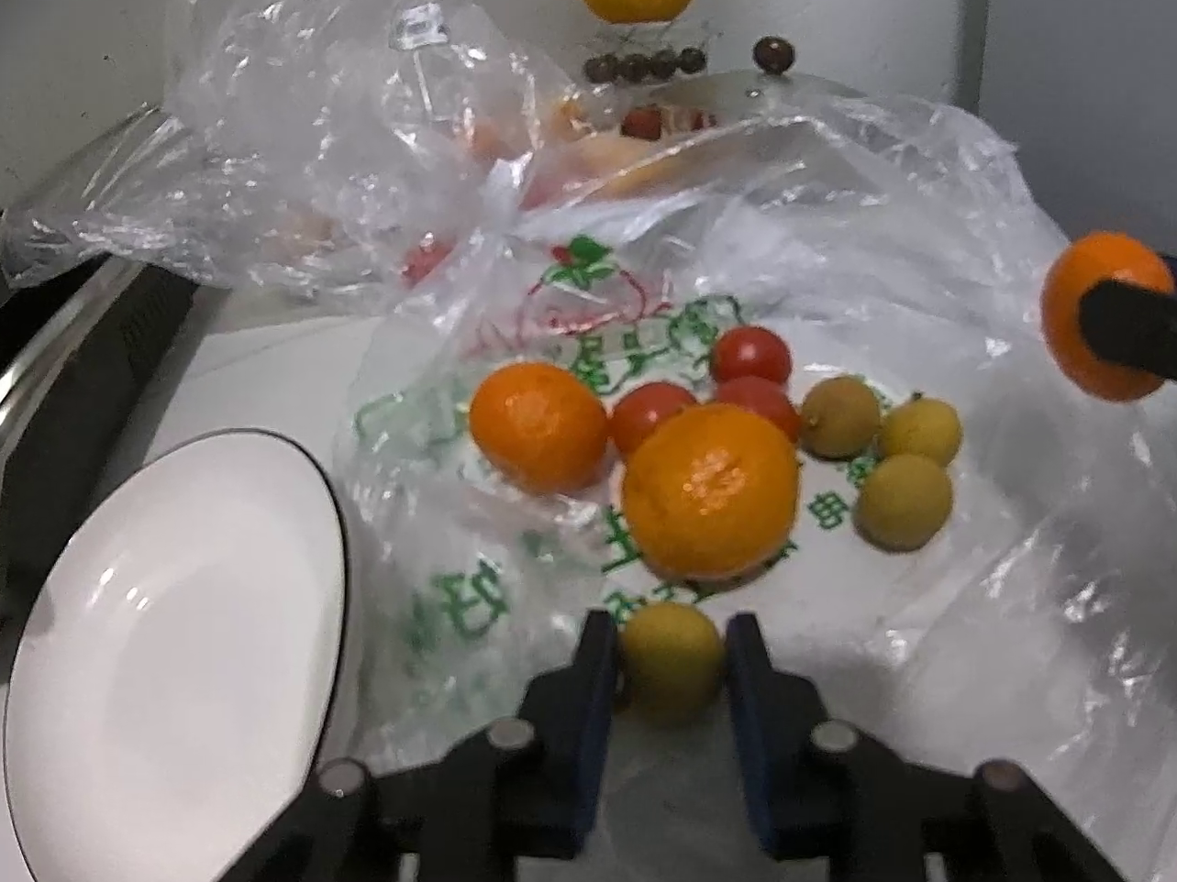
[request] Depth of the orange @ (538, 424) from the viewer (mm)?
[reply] 145 mm
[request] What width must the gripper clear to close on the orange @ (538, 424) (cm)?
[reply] 4.3 cm
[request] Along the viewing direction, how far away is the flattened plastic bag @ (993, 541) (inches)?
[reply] 5.9 in
